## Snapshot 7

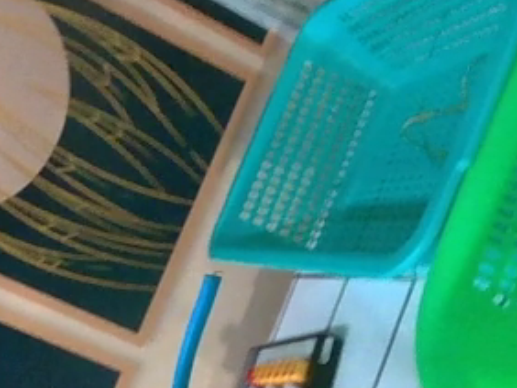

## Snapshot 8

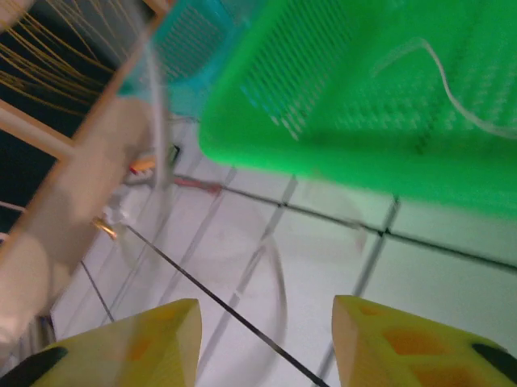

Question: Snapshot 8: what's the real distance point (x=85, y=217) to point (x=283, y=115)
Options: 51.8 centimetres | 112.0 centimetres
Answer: 51.8 centimetres

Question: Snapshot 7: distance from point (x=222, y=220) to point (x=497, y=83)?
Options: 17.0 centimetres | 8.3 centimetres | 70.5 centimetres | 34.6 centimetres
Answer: 34.6 centimetres

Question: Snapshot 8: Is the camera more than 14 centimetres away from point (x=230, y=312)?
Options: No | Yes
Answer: Yes

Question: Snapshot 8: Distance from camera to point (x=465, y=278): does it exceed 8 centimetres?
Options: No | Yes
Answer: Yes

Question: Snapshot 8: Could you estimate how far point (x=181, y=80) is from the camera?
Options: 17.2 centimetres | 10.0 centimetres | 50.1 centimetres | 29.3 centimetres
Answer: 29.3 centimetres

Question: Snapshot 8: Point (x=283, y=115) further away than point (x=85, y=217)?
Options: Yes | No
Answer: No

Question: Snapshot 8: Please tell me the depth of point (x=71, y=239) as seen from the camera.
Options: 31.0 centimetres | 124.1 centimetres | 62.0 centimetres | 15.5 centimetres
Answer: 62.0 centimetres

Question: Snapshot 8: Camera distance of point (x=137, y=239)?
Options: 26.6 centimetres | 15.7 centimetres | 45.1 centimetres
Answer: 45.1 centimetres

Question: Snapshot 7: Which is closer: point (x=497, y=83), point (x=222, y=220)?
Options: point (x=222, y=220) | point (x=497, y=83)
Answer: point (x=497, y=83)

